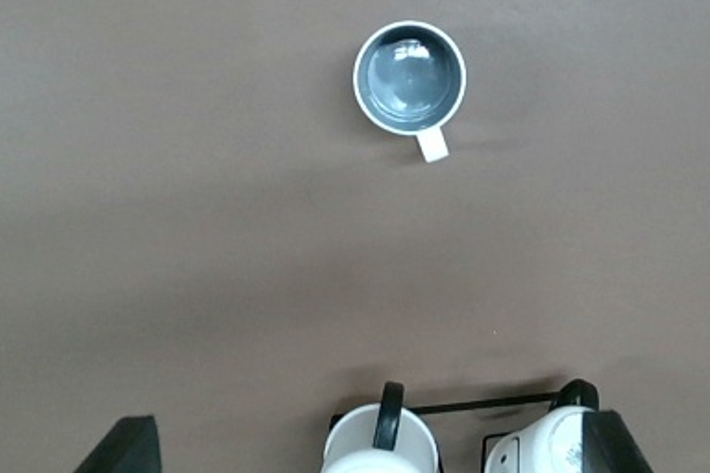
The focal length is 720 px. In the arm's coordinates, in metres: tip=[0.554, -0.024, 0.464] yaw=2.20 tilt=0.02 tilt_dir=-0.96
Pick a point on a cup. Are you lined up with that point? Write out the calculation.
Cup: at (407, 74)
Going straight down, the gripper lands at: (412, 172)
Error right in the picture ≈ -0.002 m
Error up in the picture ≈ 0.084 m
Picture right, in the arm's axes = (cos(yaw), sin(yaw)) = (cos(2.20), sin(2.20)) = (-0.589, 0.808)
Picture up, in the arm's axes = (-sin(yaw), cos(yaw)) = (-0.808, -0.589)
Move = error right × picture right + error up × picture up = -0.002 × (-0.589, 0.808) + 0.084 × (-0.808, -0.589) = (-0.067, -0.051) m
Target = tip + move = (0.554, -0.024) + (-0.067, -0.051) = (0.487, -0.075) m
Length of the move = √((-0.067)² + (-0.051)²) = 0.084 m
Lined up (within 0.02 m)? 0.084 ≥ 0.02, so no
